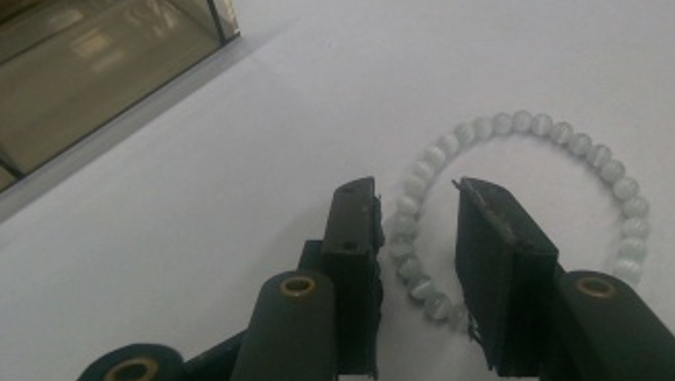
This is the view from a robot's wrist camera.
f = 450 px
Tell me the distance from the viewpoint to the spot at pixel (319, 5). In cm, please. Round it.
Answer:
16 cm
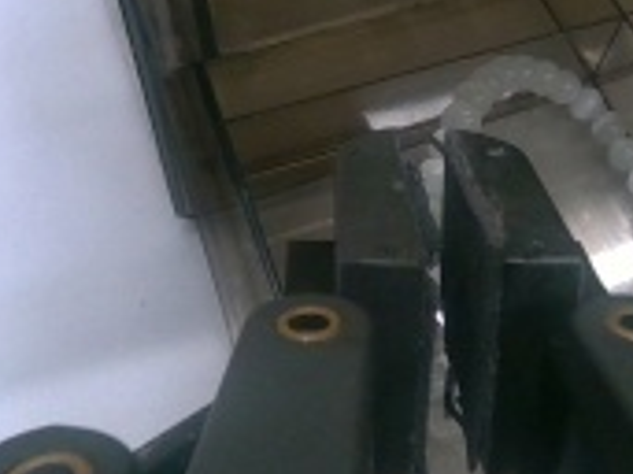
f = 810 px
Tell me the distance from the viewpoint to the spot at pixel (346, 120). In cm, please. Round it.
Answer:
15 cm
